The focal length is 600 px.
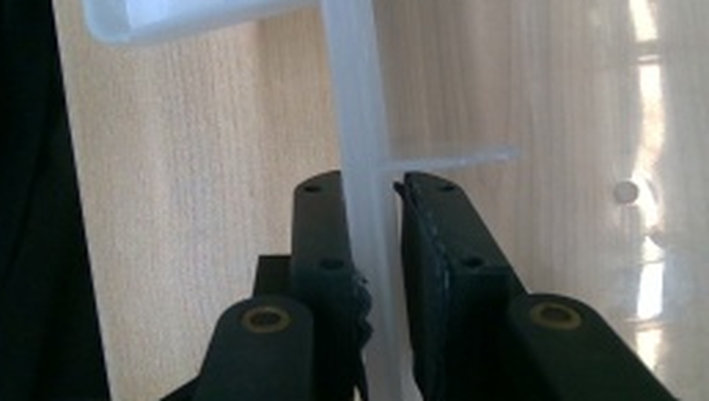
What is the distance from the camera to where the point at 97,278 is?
177 mm

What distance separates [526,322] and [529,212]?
0.112 meters

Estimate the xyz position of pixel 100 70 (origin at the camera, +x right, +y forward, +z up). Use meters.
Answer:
(-0.074, 0.169, 0.038)

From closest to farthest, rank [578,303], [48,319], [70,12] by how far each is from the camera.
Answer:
[578,303] < [70,12] < [48,319]

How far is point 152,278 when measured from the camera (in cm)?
17.7

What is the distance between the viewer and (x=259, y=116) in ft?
0.562

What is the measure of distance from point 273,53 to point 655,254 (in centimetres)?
12.4

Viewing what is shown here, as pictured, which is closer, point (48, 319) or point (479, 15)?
point (479, 15)

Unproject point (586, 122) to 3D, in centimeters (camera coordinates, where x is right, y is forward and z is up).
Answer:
(6.6, 17.2, 2.2)

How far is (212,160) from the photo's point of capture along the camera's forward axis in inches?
6.80

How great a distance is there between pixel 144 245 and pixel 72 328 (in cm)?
8.3

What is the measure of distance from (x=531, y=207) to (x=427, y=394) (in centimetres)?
10.6

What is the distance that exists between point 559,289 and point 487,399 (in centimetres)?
10.9

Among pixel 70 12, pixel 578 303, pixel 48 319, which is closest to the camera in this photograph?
pixel 578 303

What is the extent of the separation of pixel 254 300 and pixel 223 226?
10.6 cm

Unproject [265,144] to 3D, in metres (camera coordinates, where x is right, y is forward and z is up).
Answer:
(-0.026, 0.172, 0.016)

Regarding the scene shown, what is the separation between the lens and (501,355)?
0.233 feet

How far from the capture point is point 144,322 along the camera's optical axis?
0.179 metres

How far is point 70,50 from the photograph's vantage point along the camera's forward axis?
6.60 inches

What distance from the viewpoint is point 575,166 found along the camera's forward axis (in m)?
0.174

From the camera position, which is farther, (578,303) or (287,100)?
(287,100)

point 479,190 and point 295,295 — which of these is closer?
point 295,295

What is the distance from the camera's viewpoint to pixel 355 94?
67 mm
